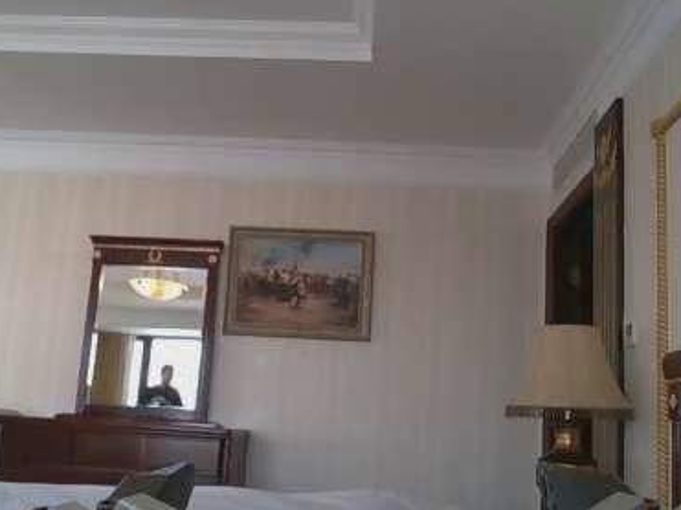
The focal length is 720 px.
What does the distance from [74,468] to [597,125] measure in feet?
9.232

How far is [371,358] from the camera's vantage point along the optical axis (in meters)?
3.862

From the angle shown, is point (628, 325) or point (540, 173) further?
point (540, 173)

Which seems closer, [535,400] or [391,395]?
[535,400]

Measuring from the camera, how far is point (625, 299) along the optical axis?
2.666m

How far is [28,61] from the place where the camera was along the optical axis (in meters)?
3.356

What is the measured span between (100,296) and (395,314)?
163.1 cm

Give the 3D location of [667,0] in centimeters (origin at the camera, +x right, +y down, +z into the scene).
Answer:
(109.3, -84.7, 247.1)

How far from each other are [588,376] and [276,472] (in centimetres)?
191.8

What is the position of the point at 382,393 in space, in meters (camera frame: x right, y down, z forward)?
(0.227, 0.743, 3.812)

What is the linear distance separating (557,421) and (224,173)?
239.5 cm

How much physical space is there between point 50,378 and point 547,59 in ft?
9.853

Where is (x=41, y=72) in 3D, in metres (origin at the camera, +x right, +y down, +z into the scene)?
(-1.423, -0.867, 3.472)

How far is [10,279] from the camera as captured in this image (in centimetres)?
404.2

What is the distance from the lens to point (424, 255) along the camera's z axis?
3984 millimetres

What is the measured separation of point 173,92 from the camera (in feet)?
11.802

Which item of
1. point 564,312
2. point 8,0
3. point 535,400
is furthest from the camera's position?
point 564,312

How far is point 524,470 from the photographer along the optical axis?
364.9cm

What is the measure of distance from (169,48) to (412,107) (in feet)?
3.899

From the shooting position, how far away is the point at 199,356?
12.641 feet

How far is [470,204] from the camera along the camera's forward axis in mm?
4041

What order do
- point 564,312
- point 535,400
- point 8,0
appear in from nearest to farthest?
point 535,400, point 8,0, point 564,312

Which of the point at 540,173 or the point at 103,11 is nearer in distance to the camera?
the point at 103,11
